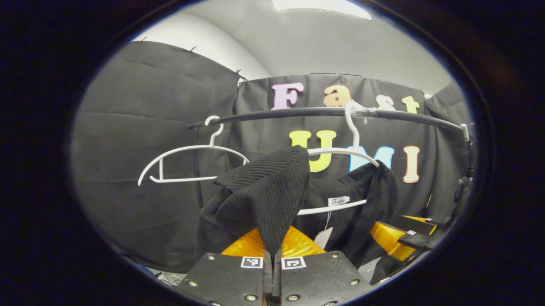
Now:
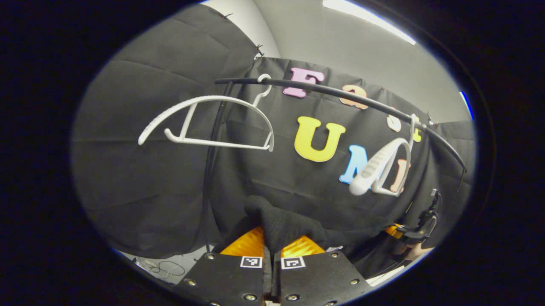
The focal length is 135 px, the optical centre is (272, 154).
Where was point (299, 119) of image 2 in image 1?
[291, 134]
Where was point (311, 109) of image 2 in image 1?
[299, 122]
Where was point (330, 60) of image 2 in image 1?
[314, 64]
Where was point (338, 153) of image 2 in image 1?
[336, 158]
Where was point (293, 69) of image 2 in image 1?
[273, 86]
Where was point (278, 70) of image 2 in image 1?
[261, 91]
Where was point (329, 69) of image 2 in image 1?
[307, 77]
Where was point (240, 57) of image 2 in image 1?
[222, 87]
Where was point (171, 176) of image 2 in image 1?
[187, 204]
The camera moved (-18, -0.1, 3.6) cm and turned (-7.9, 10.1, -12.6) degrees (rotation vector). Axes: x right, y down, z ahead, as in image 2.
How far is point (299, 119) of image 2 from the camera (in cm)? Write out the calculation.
In image 1: (291, 134)
Lens distortion: too large to triangulate
Depth ≈ 87.9 cm
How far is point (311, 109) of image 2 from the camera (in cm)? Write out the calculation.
In image 1: (299, 122)
Lens distortion: too large to triangulate
Depth ≈ 88.8 cm
